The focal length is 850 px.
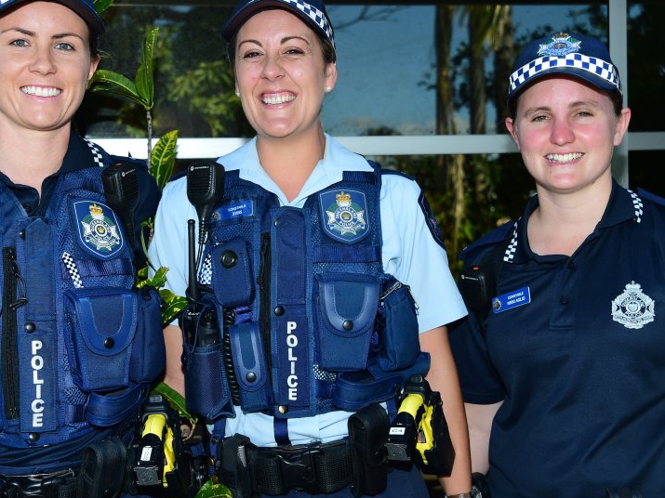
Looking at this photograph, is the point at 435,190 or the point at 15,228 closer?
the point at 15,228

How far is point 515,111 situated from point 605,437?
3.09 ft

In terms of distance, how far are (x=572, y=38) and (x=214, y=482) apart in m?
1.60

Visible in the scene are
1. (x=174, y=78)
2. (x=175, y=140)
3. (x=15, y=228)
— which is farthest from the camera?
(x=174, y=78)

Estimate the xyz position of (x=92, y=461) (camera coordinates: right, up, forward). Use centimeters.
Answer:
(-59, -52, 205)

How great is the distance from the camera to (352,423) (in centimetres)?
224

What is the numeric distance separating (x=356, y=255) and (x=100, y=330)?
0.71 metres

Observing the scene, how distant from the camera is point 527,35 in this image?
4.80 metres

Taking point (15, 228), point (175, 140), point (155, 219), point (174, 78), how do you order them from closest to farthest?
point (15, 228) → point (155, 219) → point (175, 140) → point (174, 78)

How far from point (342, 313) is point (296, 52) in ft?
2.45

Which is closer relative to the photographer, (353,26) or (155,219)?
(155,219)

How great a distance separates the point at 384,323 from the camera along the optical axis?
2.35 m

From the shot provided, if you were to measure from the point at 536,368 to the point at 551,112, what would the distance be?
70cm

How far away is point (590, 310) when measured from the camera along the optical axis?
2232 mm

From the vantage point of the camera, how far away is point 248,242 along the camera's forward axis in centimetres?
235

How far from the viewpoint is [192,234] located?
2.33m

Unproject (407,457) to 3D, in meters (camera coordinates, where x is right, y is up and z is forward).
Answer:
(0.20, -0.54, 2.22)

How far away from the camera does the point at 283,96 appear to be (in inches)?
92.8

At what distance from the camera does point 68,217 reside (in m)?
2.16

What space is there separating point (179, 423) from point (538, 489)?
0.97 meters

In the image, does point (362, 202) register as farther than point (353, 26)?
No

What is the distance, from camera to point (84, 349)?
2087 millimetres

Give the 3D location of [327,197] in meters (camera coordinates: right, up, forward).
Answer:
(-0.01, 0.14, 2.37)
